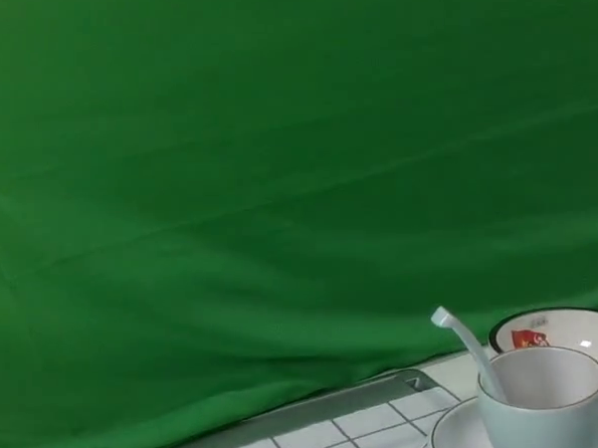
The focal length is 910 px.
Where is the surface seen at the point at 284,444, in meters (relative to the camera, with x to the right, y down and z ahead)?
(-0.010, 0.157, 0.641)

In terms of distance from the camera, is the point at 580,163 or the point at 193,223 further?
the point at 580,163

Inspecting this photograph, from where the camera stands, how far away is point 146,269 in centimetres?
64.5

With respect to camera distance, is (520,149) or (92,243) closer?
(92,243)

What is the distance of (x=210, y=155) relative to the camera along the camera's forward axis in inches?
25.44

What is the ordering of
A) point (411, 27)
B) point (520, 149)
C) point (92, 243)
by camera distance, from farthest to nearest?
point (520, 149)
point (411, 27)
point (92, 243)

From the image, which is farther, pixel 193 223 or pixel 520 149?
pixel 520 149

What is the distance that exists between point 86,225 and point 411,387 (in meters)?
0.275

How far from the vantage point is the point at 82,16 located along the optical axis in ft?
1.957

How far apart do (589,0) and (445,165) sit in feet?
0.595

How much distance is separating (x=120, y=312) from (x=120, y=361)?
36 millimetres

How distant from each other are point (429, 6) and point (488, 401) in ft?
1.037

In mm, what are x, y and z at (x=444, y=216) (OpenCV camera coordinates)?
(118, -6, 729)

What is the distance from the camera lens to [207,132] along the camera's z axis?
25.25 inches

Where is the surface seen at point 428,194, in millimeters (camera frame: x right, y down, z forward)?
(103, -24, 719)

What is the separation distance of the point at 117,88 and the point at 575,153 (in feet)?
1.273

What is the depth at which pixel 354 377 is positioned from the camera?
718mm

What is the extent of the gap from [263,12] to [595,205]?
0.346m

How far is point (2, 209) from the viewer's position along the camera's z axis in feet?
1.987

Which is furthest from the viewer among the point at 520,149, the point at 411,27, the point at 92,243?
the point at 520,149

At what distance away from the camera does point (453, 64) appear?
2.301 ft

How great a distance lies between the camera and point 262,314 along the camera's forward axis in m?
0.683

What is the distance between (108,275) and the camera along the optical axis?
0.636 metres
